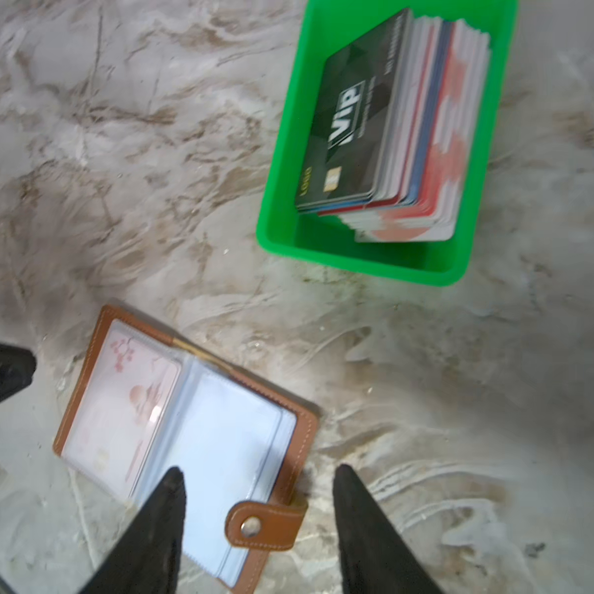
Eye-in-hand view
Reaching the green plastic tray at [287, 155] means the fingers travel 1.6 cm right, 7.0 cm up and 12.2 cm forward.
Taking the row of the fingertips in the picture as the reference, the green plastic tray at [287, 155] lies above it.
